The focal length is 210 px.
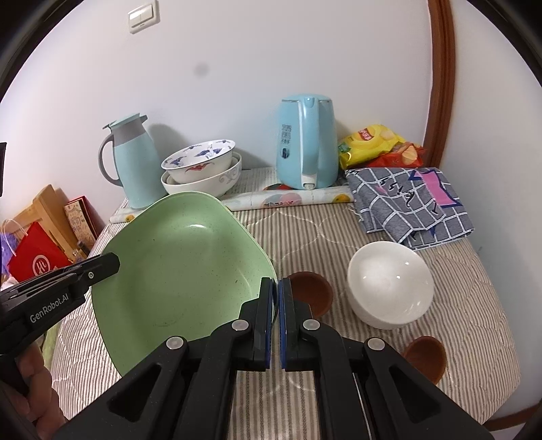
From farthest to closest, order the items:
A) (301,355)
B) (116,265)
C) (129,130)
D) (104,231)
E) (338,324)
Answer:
(104,231) → (129,130) → (338,324) → (116,265) → (301,355)

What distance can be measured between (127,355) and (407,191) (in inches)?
19.48

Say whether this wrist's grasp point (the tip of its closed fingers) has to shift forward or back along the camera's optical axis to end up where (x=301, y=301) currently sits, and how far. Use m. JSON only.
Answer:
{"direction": "back", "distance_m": 0.033}

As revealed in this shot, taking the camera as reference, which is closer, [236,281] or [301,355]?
[301,355]

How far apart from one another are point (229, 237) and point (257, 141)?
1.448ft

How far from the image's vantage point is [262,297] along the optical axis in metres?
0.099

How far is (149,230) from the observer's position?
0.161 m

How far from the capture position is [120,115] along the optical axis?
1.355 ft

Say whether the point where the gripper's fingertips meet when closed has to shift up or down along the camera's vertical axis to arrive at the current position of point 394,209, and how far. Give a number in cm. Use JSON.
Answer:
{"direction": "up", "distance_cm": 7.1}

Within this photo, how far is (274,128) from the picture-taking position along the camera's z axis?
19.72 inches

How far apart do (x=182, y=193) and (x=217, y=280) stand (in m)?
0.078

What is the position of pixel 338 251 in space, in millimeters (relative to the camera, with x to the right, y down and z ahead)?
(104, 35, 335)

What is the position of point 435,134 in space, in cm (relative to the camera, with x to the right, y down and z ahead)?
(50.2, -30.1, 45.5)

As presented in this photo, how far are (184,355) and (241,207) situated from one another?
0.371 metres

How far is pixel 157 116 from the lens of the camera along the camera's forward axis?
443 millimetres

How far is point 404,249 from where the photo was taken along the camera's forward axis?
0.254m

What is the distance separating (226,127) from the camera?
49.0 centimetres

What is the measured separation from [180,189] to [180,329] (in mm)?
315

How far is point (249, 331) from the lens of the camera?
75 millimetres

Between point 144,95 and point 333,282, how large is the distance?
2.079 feet

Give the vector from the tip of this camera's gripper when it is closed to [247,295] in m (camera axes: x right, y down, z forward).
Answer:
(-0.021, 0.010, 0.014)

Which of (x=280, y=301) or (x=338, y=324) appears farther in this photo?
(x=338, y=324)

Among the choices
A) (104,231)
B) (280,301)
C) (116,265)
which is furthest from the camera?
(104,231)

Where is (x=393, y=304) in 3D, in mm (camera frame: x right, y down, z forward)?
(167, 105, 248)

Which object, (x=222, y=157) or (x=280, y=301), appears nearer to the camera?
(x=280, y=301)

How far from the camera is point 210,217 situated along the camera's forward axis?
0.545 feet

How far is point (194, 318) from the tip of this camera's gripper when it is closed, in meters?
0.072
